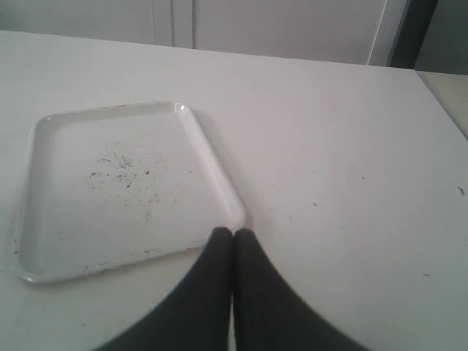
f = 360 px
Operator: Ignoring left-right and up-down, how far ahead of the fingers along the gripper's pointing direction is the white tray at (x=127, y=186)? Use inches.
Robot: 9.6 in
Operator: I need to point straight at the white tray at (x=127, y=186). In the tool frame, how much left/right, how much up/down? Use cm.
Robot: left by 10.7 cm / down by 8.7 cm
